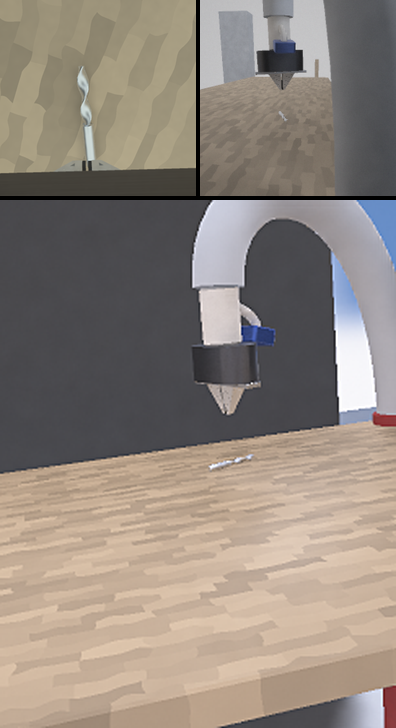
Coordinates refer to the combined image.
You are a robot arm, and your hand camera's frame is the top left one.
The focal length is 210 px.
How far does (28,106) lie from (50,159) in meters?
0.052

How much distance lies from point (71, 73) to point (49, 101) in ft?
0.098

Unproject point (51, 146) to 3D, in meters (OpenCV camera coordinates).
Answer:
(-0.041, 0.042, 0.185)

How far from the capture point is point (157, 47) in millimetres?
168

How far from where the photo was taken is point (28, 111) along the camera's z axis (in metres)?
0.178

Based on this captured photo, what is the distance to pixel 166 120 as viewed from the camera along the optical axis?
0.598ft

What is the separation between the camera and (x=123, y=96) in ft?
0.580

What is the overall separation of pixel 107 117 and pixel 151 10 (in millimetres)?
89

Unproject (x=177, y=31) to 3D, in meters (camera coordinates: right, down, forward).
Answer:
(0.061, -0.051, 0.166)

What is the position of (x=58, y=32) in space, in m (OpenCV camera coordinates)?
(-0.030, -0.050, 0.164)

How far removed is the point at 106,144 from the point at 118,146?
11 millimetres

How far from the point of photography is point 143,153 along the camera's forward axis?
0.189 metres

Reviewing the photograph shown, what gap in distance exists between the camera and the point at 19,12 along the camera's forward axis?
0.160 m

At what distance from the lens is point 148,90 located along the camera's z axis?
0.176 metres

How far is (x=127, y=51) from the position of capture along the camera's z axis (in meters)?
0.169

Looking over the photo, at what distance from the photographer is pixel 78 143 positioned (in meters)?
0.185
